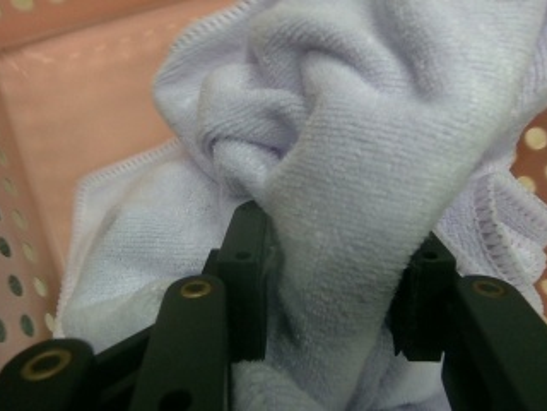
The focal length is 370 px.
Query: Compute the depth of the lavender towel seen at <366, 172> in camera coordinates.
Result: 7.6 centimetres
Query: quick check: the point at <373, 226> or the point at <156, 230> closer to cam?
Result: the point at <373, 226>
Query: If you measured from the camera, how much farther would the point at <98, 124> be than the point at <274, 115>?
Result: 9.9 centimetres
